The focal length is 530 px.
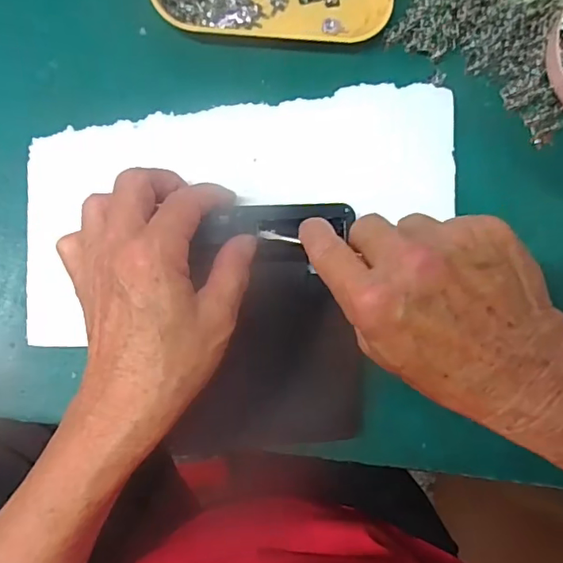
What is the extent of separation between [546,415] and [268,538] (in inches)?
8.43

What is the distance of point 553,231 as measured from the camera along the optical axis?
0.359 meters

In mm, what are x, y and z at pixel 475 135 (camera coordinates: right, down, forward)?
(121, -92, 355)

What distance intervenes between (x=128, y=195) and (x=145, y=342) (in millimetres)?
75

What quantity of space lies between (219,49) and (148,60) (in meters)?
0.043

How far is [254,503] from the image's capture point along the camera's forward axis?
1.344 ft

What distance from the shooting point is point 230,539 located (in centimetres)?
35.5

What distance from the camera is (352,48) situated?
13.25 inches

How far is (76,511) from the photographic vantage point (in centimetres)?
21.7

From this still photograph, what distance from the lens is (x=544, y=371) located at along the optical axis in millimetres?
224

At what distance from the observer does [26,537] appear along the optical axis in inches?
8.46

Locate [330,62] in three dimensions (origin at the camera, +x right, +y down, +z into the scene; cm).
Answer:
(2.7, -13.5, 33.6)

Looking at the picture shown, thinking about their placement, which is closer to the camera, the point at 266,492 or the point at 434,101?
the point at 434,101

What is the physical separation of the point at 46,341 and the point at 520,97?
12.81 inches

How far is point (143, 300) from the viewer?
0.731 ft

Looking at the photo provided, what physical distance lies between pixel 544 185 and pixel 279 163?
17.8 cm

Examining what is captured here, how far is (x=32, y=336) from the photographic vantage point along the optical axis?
272 mm

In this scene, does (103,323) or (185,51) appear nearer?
(103,323)

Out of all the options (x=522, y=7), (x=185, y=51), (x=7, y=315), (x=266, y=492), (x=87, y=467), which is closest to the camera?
(x=87, y=467)

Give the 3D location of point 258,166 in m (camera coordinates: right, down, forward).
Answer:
(-0.016, -0.066, 0.307)

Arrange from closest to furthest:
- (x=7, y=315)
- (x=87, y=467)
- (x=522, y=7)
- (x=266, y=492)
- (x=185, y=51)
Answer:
(x=87, y=467) → (x=7, y=315) → (x=185, y=51) → (x=522, y=7) → (x=266, y=492)

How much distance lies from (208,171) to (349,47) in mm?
121

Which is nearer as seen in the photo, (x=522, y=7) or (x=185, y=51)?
(x=185, y=51)
